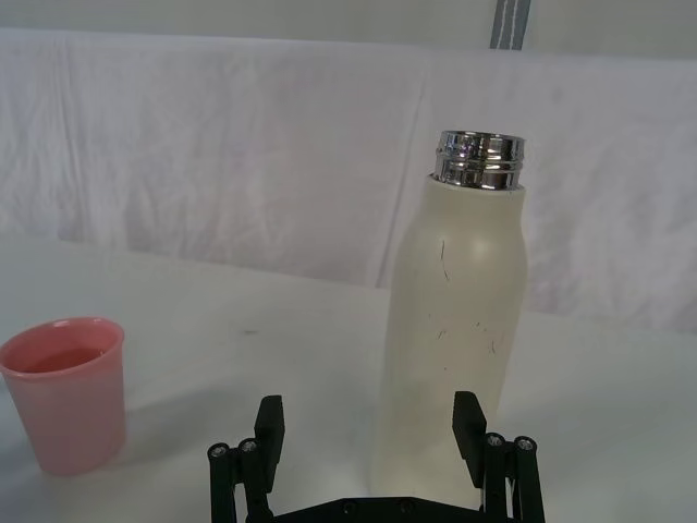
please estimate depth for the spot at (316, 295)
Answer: Estimated at 21.5 in.
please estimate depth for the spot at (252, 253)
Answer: Estimated at 26.5 in.
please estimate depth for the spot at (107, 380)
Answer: Estimated at 10.5 in.
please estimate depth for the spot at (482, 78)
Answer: Estimated at 20.5 in.
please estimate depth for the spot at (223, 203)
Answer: Estimated at 25.7 in.
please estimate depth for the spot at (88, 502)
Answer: Estimated at 10.2 in.
